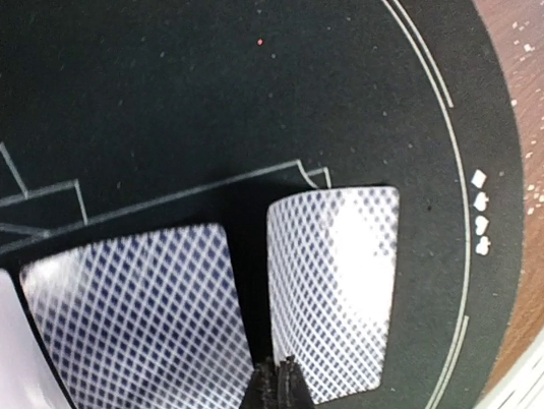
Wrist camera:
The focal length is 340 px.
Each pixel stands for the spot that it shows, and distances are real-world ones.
Judging from the image, how far is the spot at pixel (189, 73) from the spot at pixel (487, 70)?
12.8 centimeters

The spot at pixel (299, 211) to the spot at pixel (515, 94), how far?
13.3 centimeters

The spot at pixel (482, 270) is how far from the spot at pixel (393, 375)?
6.5 centimeters

how far away is the spot at pixel (299, 211) from the camera in this shot
10.4 centimeters

